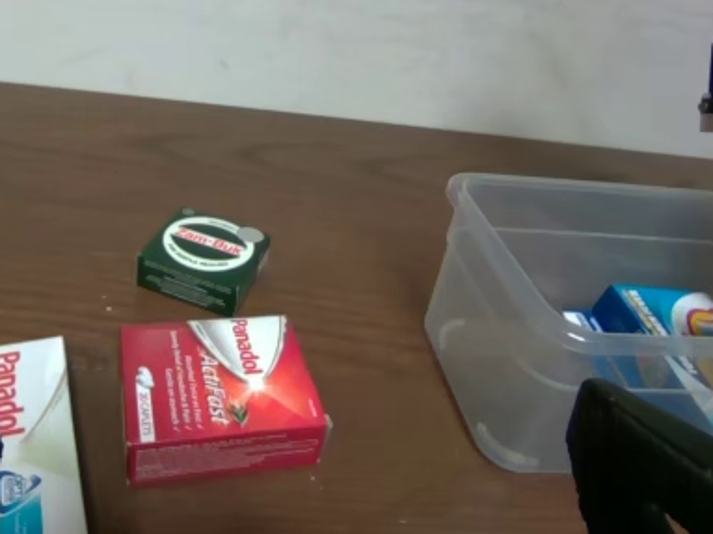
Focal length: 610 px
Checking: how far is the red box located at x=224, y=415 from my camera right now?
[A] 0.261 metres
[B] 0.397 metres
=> A
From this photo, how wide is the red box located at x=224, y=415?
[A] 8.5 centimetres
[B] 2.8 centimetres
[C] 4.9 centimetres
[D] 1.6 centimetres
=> A
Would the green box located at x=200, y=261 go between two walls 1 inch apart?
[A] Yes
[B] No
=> B
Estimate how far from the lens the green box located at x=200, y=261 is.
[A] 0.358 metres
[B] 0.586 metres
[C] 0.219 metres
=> A
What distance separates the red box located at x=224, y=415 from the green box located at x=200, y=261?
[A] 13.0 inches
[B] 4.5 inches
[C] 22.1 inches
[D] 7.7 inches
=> B
